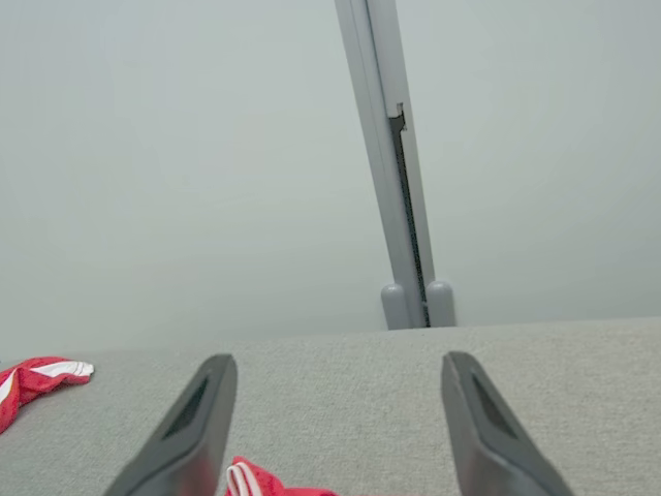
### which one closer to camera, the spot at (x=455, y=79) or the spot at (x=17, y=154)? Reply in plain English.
I'd say the spot at (x=455, y=79).

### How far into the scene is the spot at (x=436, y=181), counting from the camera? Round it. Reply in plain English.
It's 29 inches away.

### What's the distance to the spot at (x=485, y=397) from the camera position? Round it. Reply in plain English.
That's 4 inches.

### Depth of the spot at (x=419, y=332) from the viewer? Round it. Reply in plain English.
The depth is 19 inches.

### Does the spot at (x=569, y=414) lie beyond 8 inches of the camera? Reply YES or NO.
YES.

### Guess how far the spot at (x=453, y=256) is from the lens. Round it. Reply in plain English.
The camera is 30 inches from the spot at (x=453, y=256).

